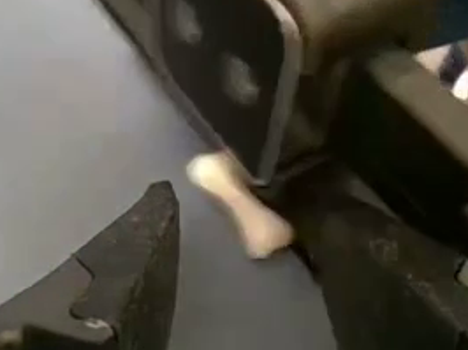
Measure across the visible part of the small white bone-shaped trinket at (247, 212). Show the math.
Actual size ≈ 2.6 cm
Edges: (201, 153), (277, 250)
Apparent size = √((277 - 201)² + (250 - 153)²) = 123 px
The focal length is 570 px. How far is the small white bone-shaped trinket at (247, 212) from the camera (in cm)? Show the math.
Depth = focal length · actual size / apparent size = 570 · 2.6 / 123 = 12.0 cm
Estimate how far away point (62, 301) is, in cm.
6.3
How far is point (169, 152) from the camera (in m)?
0.132
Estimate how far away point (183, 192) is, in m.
0.125
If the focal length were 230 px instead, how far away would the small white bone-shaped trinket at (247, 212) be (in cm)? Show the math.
Depth = focal length · actual size / apparent size = 230 · 2.6 / 123 = 4.9 cm
